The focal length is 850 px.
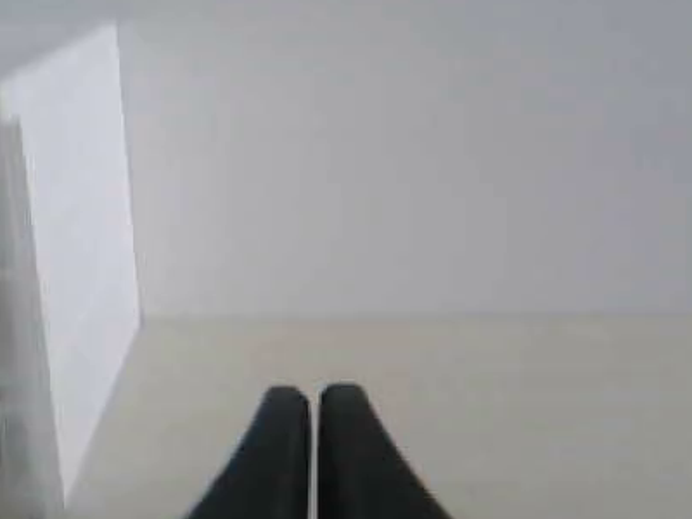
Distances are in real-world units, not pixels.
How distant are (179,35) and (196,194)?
12.5 cm

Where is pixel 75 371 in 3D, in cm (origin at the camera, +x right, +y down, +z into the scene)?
(-16.4, 6.7, 51.8)

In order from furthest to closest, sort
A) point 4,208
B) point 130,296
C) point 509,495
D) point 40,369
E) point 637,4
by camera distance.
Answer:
point 130,296
point 637,4
point 509,495
point 40,369
point 4,208

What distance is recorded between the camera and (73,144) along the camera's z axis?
516mm

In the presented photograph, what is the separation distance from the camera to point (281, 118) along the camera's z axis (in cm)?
65.1

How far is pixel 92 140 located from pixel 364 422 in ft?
1.636

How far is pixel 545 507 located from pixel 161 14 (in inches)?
16.65

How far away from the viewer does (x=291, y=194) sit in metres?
0.676

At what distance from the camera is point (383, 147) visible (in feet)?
2.173

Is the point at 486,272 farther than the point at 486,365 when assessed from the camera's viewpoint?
Yes

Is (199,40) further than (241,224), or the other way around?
(241,224)

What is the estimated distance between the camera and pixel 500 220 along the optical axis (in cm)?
68.9

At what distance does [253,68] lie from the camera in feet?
2.083

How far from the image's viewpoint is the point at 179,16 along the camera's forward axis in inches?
24.35

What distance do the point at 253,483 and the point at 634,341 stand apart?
2.107 ft

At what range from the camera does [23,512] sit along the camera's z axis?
0.490m

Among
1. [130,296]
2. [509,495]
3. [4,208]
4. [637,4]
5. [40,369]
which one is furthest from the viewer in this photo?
[130,296]

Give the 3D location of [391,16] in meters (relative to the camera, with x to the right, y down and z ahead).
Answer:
(0.034, -0.179, 0.622)

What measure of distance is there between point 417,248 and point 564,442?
0.671 ft

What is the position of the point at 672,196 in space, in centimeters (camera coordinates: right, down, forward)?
(25.8, -5.1, 68.5)

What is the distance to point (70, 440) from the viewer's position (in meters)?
0.509

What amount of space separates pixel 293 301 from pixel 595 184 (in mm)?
262

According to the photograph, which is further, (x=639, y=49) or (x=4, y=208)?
(x=639, y=49)
